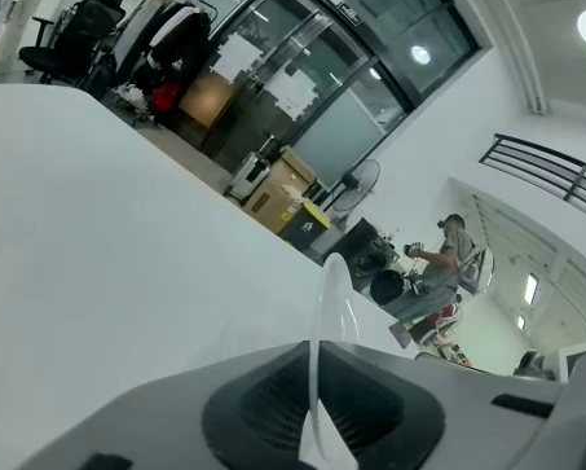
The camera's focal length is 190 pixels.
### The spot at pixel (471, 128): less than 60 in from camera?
Nope.

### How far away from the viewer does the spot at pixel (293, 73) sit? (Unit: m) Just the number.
2.066

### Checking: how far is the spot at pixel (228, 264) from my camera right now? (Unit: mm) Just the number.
260

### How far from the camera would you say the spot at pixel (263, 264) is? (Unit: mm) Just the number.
313

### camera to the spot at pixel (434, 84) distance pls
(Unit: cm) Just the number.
214.4

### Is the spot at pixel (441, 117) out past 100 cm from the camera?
Yep.

